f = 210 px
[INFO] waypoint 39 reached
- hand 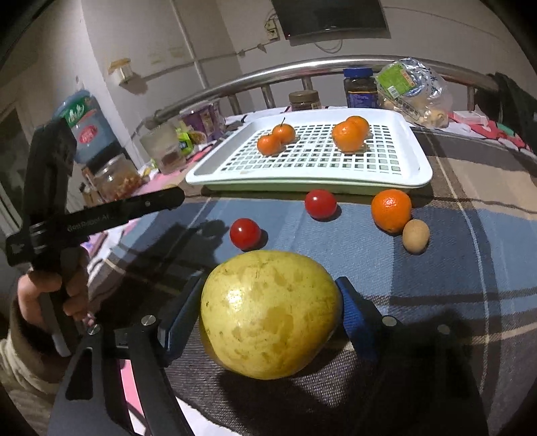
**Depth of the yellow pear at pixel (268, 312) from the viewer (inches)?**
Roughly 3.1 inches.

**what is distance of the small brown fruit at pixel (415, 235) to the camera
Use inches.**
Estimated at 5.1 inches.

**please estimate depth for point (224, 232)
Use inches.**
Maybe 8.9 inches.

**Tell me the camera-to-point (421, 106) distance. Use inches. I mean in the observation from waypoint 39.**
Its depth is about 10.9 inches.

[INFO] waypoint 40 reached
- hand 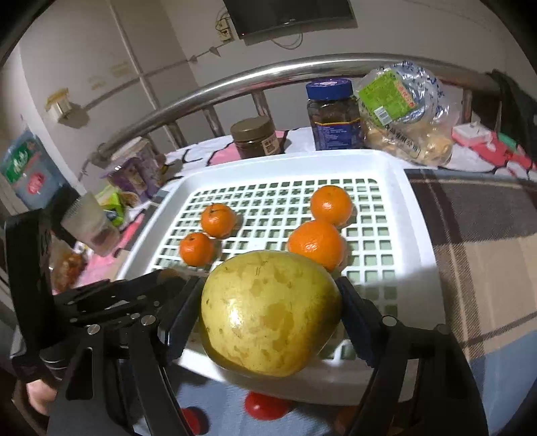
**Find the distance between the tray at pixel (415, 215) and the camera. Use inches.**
Maybe 5.8 inches.

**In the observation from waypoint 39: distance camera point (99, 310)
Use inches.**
About 7.1 inches.

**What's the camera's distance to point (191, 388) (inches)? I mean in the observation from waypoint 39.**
That's 4.3 inches.

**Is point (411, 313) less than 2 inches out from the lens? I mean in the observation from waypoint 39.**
No.

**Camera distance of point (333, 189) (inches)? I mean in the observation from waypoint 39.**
Around 8.2 inches.

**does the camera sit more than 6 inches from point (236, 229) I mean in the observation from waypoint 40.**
Yes.

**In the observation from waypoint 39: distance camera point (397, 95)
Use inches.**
It's roughly 11.7 inches from the lens.

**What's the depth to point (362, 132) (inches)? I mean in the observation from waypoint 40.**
Roughly 9.8 inches.

